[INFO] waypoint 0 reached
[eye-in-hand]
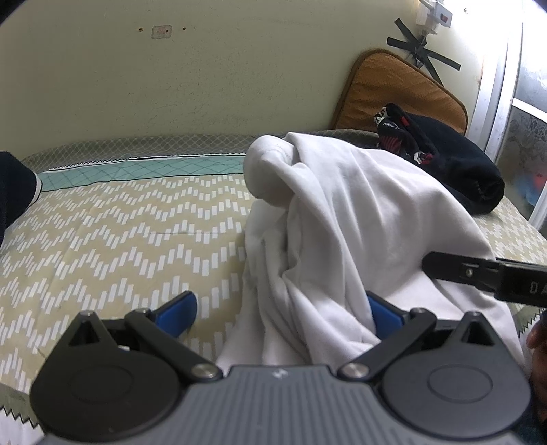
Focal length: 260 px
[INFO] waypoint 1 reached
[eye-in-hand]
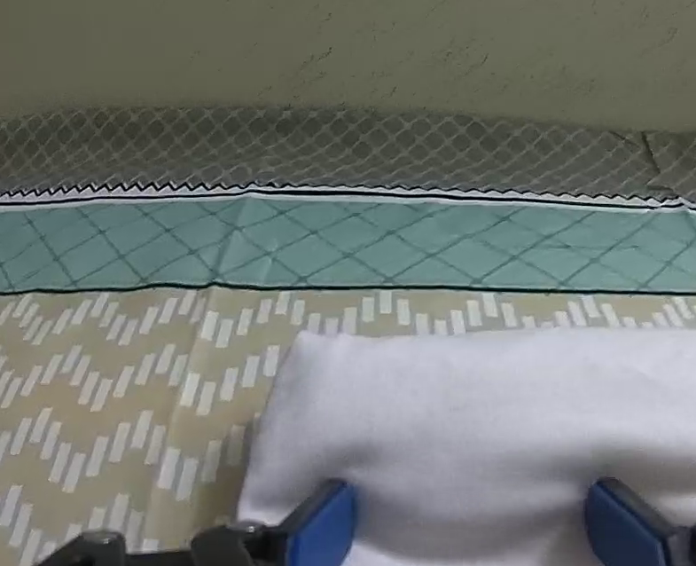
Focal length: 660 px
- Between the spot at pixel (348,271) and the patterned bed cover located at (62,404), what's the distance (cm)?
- ~13.0 cm
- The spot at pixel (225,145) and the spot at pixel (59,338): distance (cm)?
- ~15.8 cm
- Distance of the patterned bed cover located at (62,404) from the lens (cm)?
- ~22.6 cm
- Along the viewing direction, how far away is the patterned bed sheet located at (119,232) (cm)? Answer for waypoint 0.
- ~20.8 cm
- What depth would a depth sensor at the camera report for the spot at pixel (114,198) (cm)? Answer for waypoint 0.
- ~25.5 cm
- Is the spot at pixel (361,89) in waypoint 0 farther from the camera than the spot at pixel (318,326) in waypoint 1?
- Yes
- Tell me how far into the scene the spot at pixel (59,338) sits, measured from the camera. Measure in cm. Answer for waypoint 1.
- ~25.5 cm
